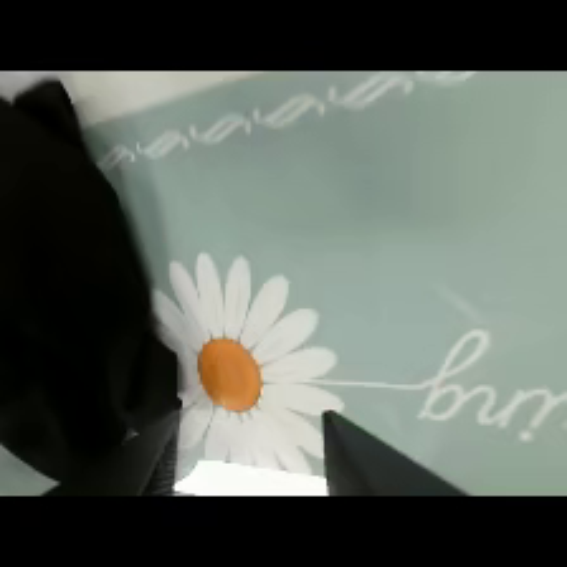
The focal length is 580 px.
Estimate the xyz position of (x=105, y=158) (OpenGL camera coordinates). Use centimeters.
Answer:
(-7.5, 8.3, -30.8)

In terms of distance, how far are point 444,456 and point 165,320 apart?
0.513 ft

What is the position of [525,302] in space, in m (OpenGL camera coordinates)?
(0.099, 0.004, -0.206)

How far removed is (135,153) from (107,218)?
0.125ft

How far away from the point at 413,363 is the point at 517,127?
9.5 centimetres

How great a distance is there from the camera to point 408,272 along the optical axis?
8.97 inches

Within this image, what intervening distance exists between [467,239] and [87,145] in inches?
8.08

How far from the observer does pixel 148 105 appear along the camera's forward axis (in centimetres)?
28.2

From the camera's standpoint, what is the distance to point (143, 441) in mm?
164

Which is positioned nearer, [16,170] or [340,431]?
[340,431]

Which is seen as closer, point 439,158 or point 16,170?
point 439,158

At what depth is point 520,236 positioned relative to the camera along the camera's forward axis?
0.201m

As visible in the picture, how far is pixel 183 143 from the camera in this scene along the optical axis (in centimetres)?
27.5

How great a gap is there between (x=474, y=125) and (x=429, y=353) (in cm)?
8.7

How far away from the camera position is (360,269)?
0.240 m

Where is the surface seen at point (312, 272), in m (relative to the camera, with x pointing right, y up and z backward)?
(0.029, 0.019, -0.254)

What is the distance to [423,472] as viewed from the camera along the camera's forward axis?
0.476ft

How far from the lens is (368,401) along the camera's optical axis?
255mm

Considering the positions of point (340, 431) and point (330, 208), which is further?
point (330, 208)

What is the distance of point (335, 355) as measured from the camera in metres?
0.259

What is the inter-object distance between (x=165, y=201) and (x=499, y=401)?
0.584 ft
